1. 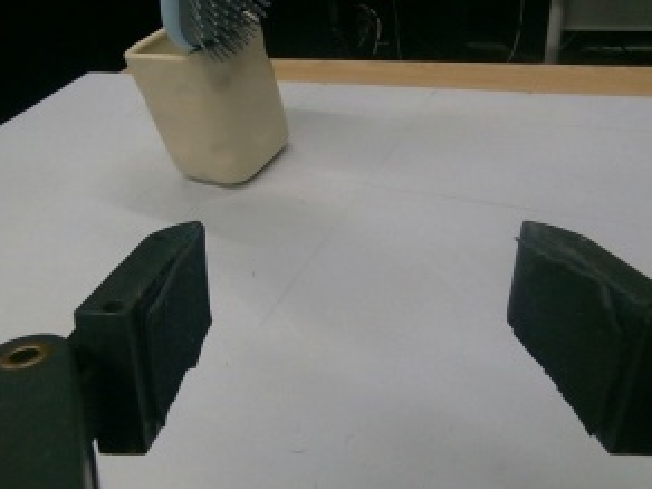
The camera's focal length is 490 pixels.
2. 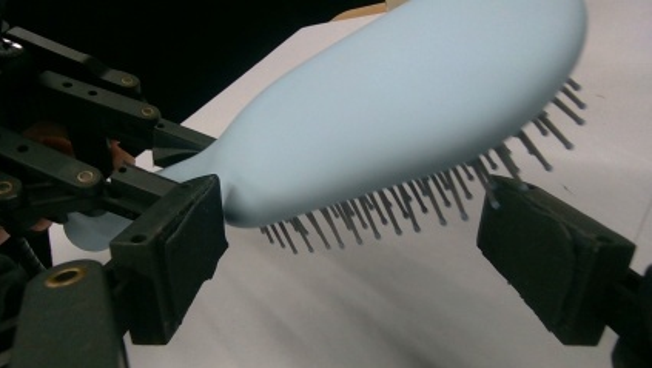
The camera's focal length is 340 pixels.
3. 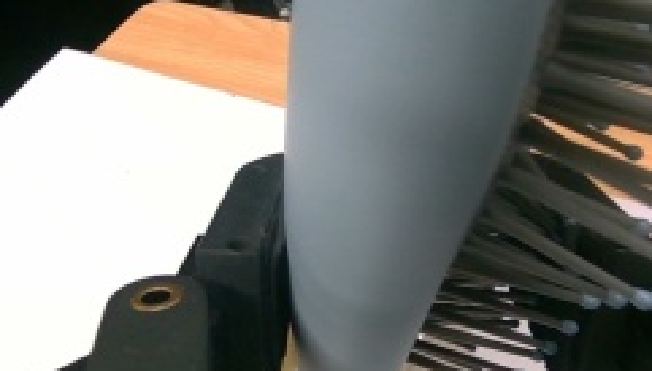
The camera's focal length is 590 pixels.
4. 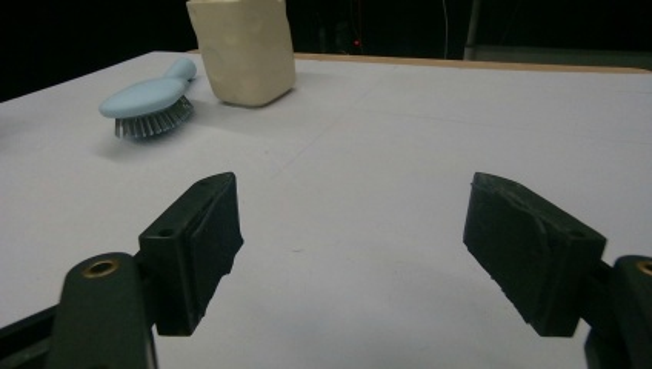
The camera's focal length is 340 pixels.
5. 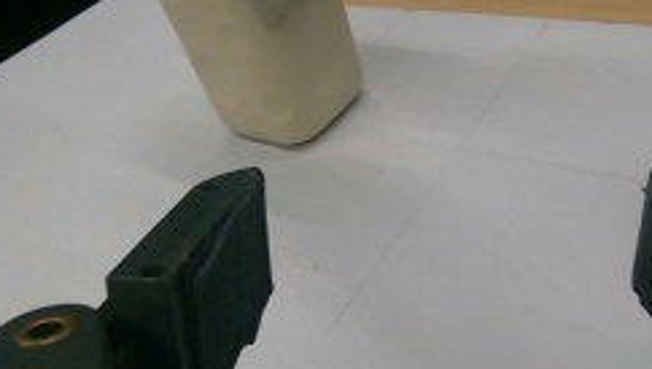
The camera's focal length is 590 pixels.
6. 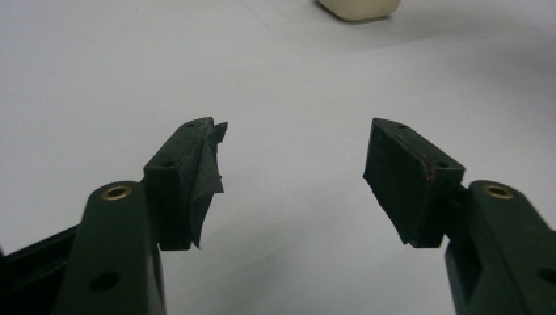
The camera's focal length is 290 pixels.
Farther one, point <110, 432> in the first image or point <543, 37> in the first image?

Point <543, 37> in the first image

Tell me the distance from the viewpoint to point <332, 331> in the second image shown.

15 cm

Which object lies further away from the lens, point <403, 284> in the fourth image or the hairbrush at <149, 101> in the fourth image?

The hairbrush at <149, 101> in the fourth image

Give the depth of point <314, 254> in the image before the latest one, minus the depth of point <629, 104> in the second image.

13 cm

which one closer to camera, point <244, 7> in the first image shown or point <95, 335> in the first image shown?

Point <95, 335> in the first image shown

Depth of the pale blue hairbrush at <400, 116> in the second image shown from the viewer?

8 cm

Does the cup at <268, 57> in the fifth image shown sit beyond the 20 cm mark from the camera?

Yes

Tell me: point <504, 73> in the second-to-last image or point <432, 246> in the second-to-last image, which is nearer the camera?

Point <432, 246> in the second-to-last image

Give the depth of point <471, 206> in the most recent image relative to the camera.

7 cm

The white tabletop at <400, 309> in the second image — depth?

15 cm

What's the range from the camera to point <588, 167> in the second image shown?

16 cm

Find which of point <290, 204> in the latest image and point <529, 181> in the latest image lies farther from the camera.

Point <529, 181> in the latest image

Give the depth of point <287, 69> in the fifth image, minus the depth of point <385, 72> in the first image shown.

-20 cm

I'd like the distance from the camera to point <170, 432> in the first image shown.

23 cm

